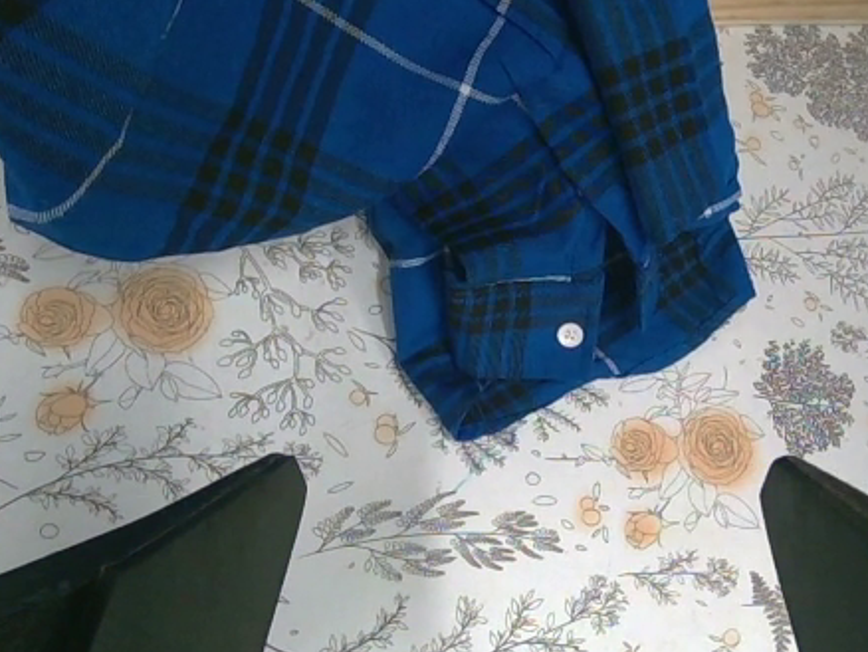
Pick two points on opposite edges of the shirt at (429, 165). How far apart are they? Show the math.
Actual size ≈ 25.6 cm
Opposite edges: (4, 165), (736, 165)
Size in the image = 736 - 4 = 732 px
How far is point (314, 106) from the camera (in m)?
0.263
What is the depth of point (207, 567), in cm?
10.9
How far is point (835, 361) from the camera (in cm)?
41.2
